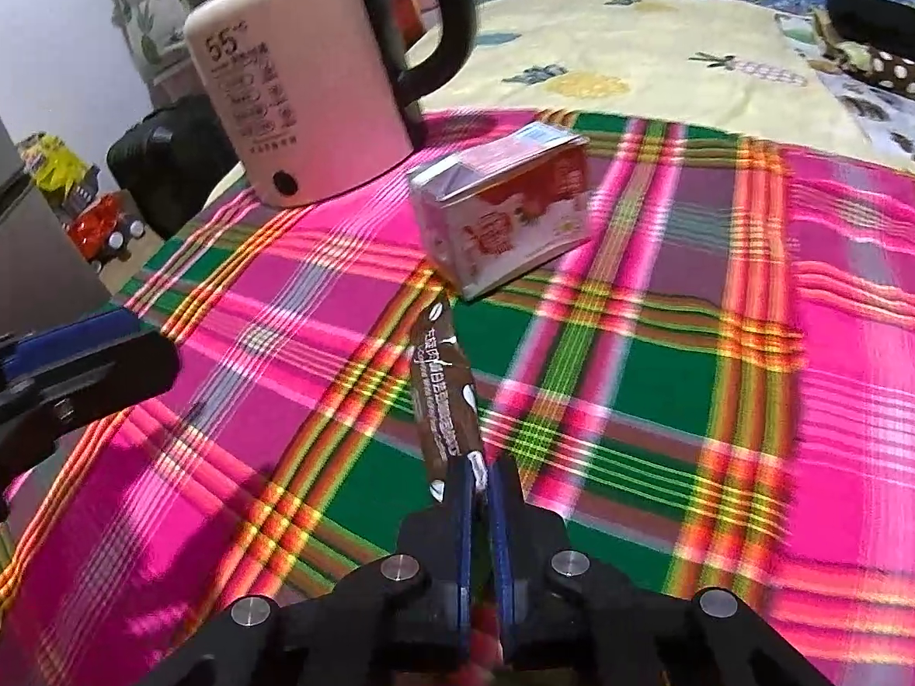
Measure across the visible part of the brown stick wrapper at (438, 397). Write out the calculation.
Actual size: about 2.4 cm
Edge pixels: (413, 402), (476, 391)
Apparent size = sqrt((476 - 413)^2 + (402 - 391)^2) = 64 px
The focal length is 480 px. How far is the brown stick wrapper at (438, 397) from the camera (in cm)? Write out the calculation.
Distance = focal length * actual size / apparent size = 480 * 2.4 / 64 = 18.0 cm
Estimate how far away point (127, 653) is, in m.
0.130
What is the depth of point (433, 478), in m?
0.158
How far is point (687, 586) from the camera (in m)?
0.121
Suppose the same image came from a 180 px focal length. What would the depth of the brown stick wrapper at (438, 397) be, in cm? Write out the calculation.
Distance = focal length * actual size / apparent size = 180 * 2.4 / 64 = 6.8 cm
